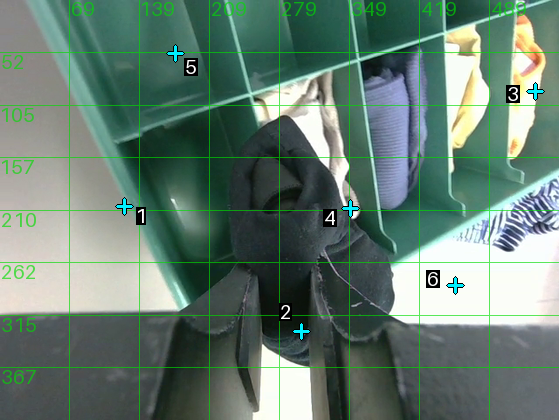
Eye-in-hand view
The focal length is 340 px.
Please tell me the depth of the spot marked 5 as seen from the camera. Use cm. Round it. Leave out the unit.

19

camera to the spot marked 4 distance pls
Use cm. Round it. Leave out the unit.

21

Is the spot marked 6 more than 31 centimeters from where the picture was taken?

yes

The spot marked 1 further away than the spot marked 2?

yes

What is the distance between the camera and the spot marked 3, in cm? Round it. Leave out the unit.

24

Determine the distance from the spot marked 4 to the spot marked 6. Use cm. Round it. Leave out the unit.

25

